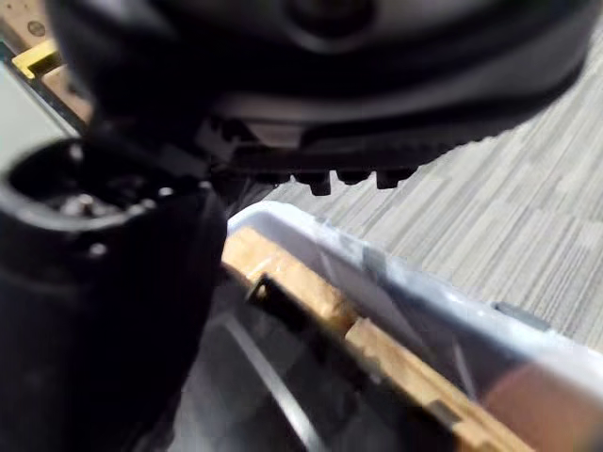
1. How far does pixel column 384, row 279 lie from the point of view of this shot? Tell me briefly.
That's 17.8cm.
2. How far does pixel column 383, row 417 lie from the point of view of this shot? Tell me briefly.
That's 11.9cm.
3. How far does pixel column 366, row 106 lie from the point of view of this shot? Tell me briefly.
That's 5.2cm.
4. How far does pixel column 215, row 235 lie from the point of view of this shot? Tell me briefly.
That's 6.3cm.
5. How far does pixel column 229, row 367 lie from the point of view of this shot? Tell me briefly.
That's 15.9cm.
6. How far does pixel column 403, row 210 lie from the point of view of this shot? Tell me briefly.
That's 97.2cm.
